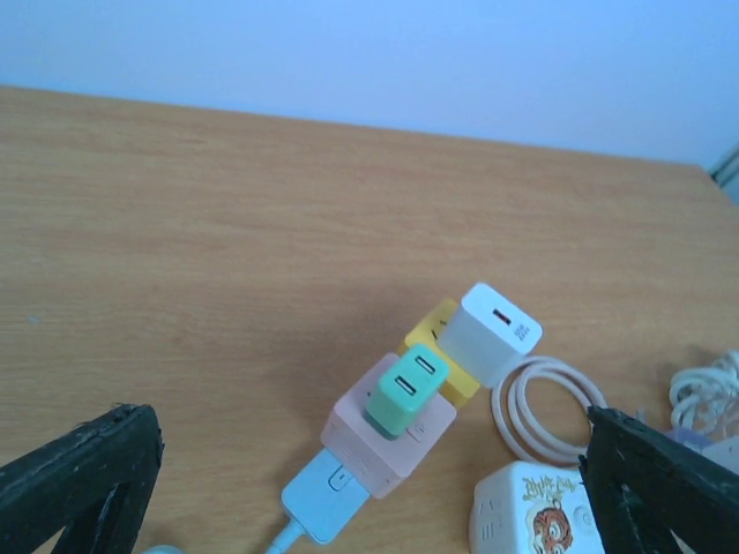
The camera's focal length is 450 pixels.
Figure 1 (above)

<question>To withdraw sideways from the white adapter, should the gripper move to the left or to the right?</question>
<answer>left</answer>
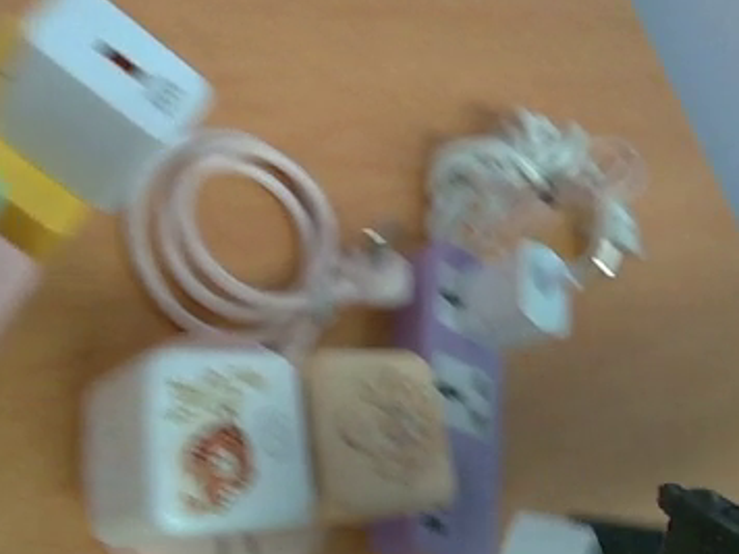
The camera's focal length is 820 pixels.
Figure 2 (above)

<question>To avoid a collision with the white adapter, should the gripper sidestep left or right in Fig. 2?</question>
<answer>right</answer>
